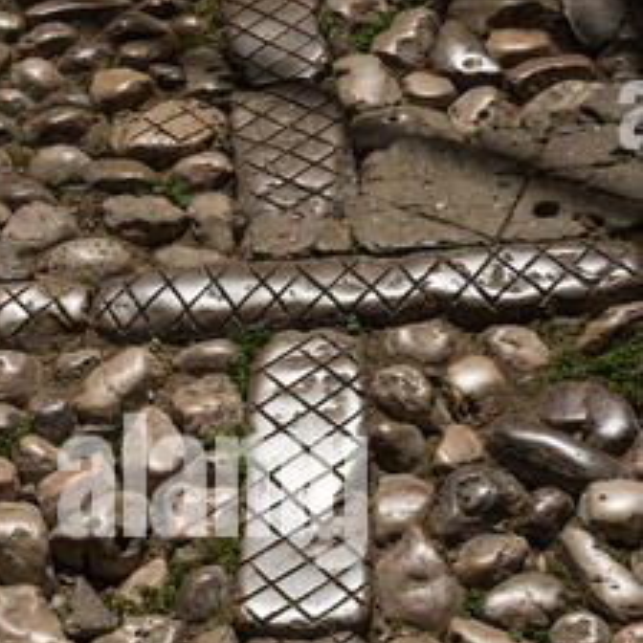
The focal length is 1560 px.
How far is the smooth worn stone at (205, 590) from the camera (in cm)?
260.5
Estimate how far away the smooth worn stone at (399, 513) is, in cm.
270.9
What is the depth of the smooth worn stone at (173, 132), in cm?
347.9
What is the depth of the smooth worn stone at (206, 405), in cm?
290.0
